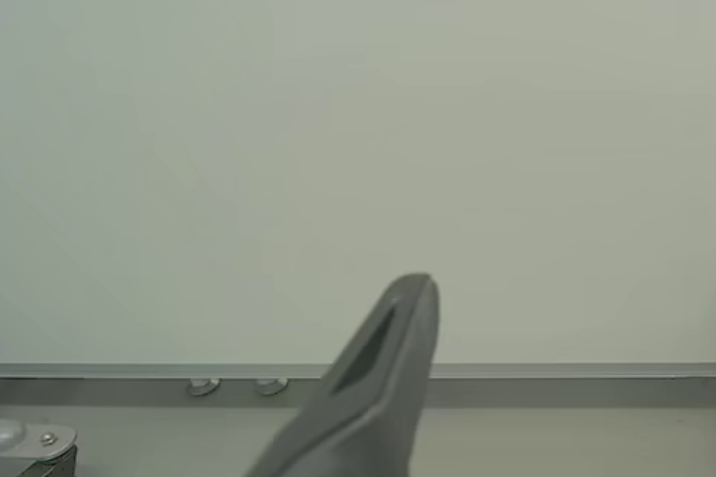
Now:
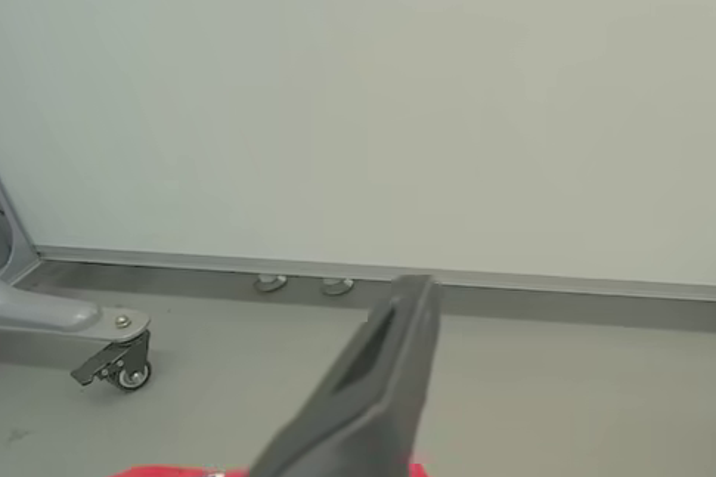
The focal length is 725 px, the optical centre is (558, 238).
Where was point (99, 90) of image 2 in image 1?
[24, 206]
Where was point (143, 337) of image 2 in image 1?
[71, 453]
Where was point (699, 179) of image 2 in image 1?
[617, 262]
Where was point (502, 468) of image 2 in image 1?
out of view
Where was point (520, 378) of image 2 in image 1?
[457, 468]
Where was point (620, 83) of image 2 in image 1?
[536, 177]
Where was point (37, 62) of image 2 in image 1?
out of view
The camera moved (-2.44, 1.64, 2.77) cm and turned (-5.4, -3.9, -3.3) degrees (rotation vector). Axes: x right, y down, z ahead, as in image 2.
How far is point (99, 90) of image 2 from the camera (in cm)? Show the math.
Same point in image 1: (24, 206)
Lens distortion: too large to triangulate
Estimated depth ~ 70.0 cm
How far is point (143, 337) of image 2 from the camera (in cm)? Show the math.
Same point in image 1: (71, 453)
Lens distortion: too large to triangulate
Estimated depth ~ 71.7 cm
